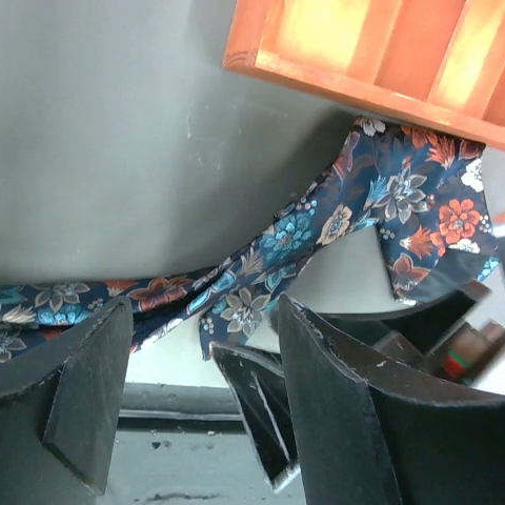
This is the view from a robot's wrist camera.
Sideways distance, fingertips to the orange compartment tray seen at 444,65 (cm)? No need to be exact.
right by 11

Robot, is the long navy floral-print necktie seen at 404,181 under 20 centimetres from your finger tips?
Yes.

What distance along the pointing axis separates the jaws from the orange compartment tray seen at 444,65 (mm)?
108

